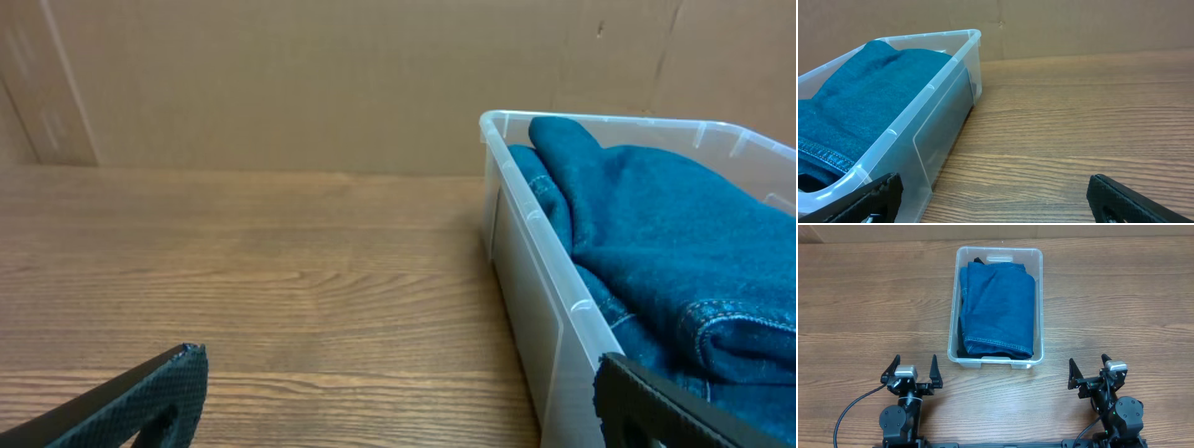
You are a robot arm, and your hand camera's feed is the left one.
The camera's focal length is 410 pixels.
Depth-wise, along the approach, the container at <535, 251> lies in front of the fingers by 0.123m.
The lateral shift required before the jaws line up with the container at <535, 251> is 0.075m right.
